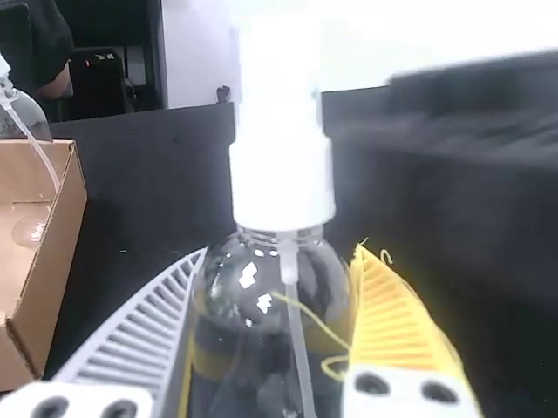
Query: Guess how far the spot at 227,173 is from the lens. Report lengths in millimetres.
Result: Looks like 394 millimetres.
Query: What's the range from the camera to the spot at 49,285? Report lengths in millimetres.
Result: Maybe 233 millimetres.
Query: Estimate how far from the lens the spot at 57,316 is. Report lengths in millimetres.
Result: Its depth is about 244 millimetres.
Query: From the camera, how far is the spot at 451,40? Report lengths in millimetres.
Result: I'd say 821 millimetres.
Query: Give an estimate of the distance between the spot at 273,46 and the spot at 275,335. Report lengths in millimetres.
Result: I'd say 68 millimetres.
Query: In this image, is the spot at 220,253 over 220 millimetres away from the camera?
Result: nope
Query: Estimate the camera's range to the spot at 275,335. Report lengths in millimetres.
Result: Close to 99 millimetres.
